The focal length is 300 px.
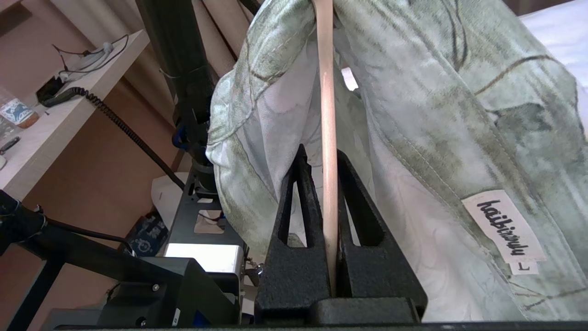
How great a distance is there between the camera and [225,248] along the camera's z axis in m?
0.540

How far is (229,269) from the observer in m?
0.516

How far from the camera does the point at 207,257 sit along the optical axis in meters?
0.531

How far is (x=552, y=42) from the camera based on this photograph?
526 millimetres

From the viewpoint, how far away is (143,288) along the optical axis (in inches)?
10.70

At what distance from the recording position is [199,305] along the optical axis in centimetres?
32.8

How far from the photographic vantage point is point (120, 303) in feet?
0.858
